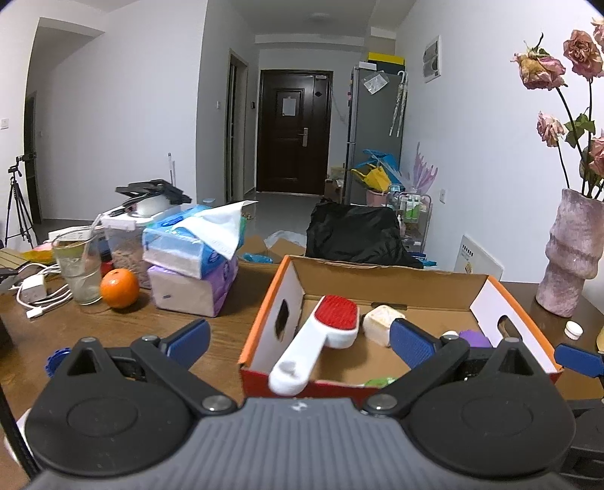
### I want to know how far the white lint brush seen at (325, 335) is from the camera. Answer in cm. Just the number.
26.4

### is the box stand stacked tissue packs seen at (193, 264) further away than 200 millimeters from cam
Yes

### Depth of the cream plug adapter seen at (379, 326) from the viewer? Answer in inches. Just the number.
13.0

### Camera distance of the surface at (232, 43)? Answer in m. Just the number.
2.710

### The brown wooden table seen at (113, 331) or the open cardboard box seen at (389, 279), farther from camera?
open cardboard box

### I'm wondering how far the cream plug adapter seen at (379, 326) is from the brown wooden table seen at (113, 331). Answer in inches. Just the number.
13.9

